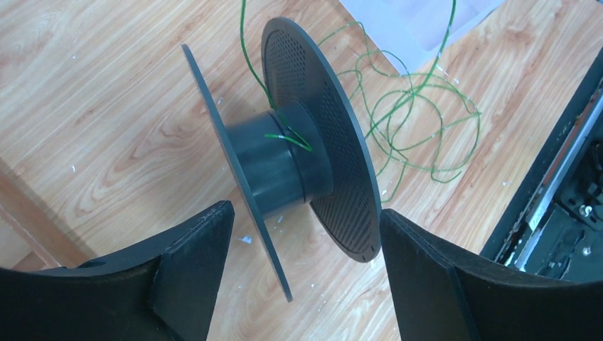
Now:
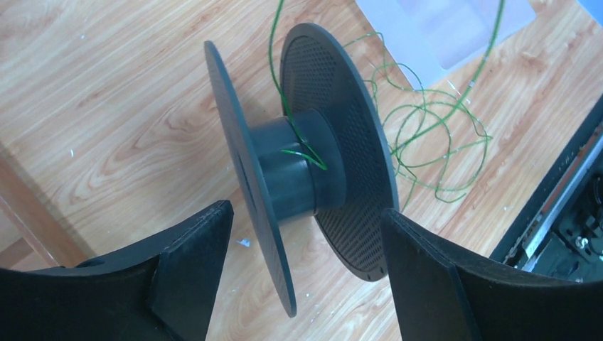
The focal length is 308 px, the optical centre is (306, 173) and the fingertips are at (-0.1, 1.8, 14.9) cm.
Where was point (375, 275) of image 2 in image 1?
[368, 255]
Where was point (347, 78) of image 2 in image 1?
[316, 64]
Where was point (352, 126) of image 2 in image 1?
[327, 111]
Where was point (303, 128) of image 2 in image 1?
[286, 120]
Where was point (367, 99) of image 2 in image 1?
[335, 82]
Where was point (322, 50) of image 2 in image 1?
[292, 41]
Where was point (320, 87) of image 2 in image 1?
[296, 78]
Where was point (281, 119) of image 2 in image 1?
[264, 114]
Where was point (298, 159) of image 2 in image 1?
[282, 150]
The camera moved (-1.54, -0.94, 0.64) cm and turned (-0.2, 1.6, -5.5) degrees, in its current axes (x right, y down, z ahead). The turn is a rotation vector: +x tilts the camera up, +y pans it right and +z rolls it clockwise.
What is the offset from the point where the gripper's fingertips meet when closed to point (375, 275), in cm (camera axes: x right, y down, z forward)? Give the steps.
Match in image 1: (368, 255)
Lens distortion: small
With the camera's turn undone = (368, 255) rotated by (0.2, -1.6, 5.5) degrees = (351, 259)
Shift in x = 351 − 375 = -24 px
Pixels from centre = 351 − 306 = 45 px
Depth = (focal length × move right − pixels from centre × move ahead) / shift = (308 × (-1.54) − 45 × 0.64) / (-24) = (-474.32 − 28.8) / (-24) = -503.12 / (-24) = 21.0 cm
Right of the camera = (x − centre x) × depth / focal length = (375 − 306) × 21.0 / 308 = 4.7 cm
Down from the camera = (y − centre y) × depth / focal length = (275 − 173) × 21.0 / 308 = 7.0 cm
From the fingertips = (right, down, depth) − fingertips = (4.7, 7.0, 21.0) − (-0.1, 1.8, 14.9) = (4.8, 5.2, 6.1) cm
If I closed now, would that point be between the fingertips? no
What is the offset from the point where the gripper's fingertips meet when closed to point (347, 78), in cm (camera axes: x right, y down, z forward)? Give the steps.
Match in image 1: (316, 64)
Lens distortion: small
With the camera's turn undone = (316, 64) rotated by (0.2, -1.6, 5.5) degrees = (318, 64)
Shift in x = 318 − 347 = -29 px
Pixels from centre = 318 − 306 = 12 px
Depth = (focal length × move right − pixels from centre × move ahead) / shift = (308 × (-1.54) − 12 × 0.64) / (-29) = (-474.32 − 7.68) / (-29) = -482 / (-29) = 16.6 cm
Right of the camera = (x − centre x) × depth / focal length = (347 − 306) × 16.6 / 308 = 2.2 cm
Down from the camera = (y − centre y) × depth / focal length = (78 − 173) × 16.6 / 308 = -5.1 cm
From the fingertips = (right, down, depth) − fingertips = (2.2, -5.1, 16.6) − (-0.1, 1.8, 14.9) = (2.3, -6.9, 1.7) cm
If I closed now, would that point be between the fingertips? no
